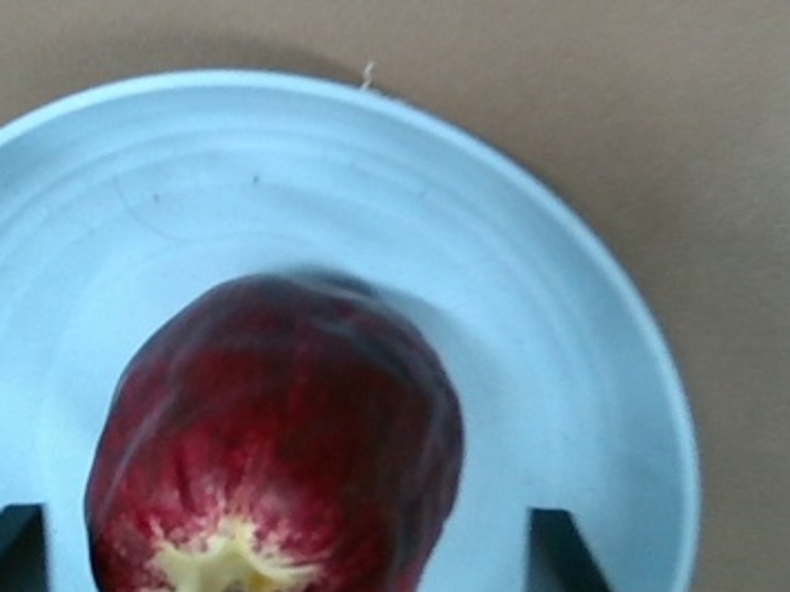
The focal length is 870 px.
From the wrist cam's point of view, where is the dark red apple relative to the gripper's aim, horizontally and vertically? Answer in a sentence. Before approaching the dark red apple, the arm must first move 0.0 cm to the left and 2.6 cm up.
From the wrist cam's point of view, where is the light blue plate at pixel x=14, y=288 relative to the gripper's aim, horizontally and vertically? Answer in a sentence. Before approaching the light blue plate, the arm must first move 6.8 cm to the left and 4.6 cm up.
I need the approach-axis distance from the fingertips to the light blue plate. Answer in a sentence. Moving straight along its axis, the tool tip reaches the level of the light blue plate after 4.7 cm.
